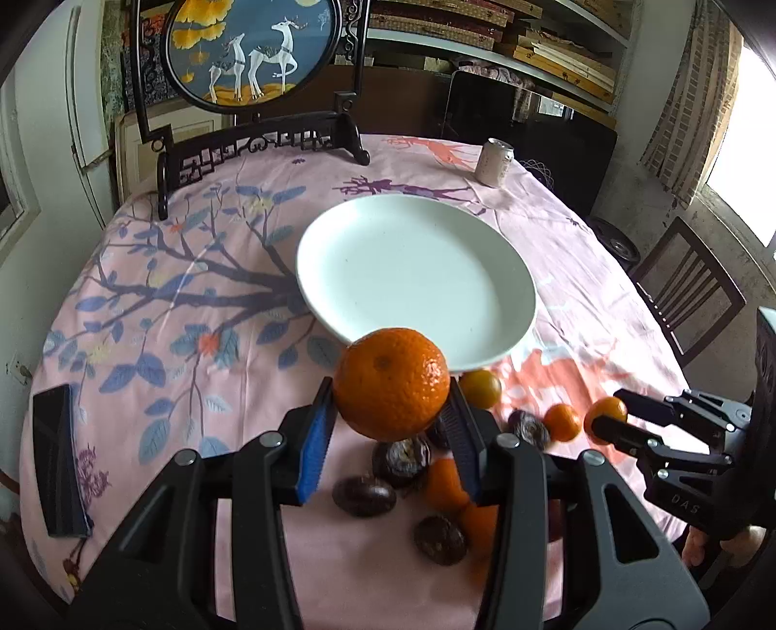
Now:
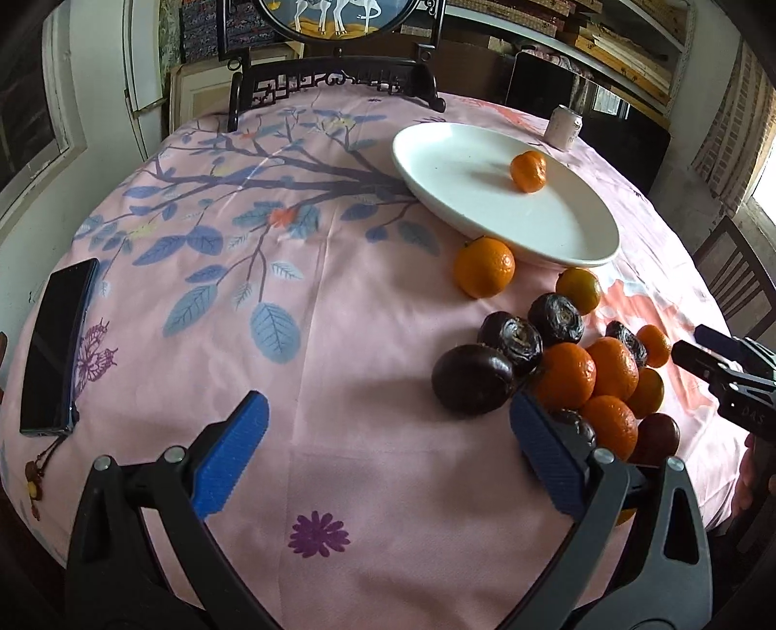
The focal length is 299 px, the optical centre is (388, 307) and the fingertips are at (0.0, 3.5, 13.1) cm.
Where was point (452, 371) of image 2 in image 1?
[344, 498]
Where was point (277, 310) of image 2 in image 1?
[217, 442]
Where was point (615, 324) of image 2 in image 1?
[516, 415]
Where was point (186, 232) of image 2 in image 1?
[135, 361]
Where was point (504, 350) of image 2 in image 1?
[387, 474]
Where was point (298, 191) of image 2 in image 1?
[220, 309]
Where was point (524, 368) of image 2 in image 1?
[409, 480]
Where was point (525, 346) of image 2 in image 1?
[411, 462]
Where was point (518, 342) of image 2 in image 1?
[404, 460]
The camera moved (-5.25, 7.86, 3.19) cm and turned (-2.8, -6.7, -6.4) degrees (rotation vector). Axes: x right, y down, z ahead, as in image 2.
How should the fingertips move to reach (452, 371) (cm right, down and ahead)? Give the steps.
In image 1: (344, 498)
Lens distortion: too large to triangulate
Estimated depth ≈ 13.4 cm
Right of the camera ≈ 3.0 cm
Down from the camera ≈ 3.0 cm
From the fingertips = (right, down, depth) - fingertips = (3.0, 3.0, 13.4) - (0.0, 3.5, 13.1) = (3.0, -0.5, 0.3) cm
Between the fingers? maybe
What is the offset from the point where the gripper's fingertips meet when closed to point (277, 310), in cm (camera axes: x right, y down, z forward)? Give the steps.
In image 1: (217, 442)
Lens distortion: too large to triangulate
Estimated depth ≈ 17.2 cm
Right of the camera ≈ -6.7 cm
Down from the camera ≈ 0.2 cm
From the fingertips = (right, down, depth) - fingertips = (-6.7, 0.2, 17.2) - (0.0, 3.5, 13.1) = (-6.7, -3.3, 4.1) cm
Between the fingers? no
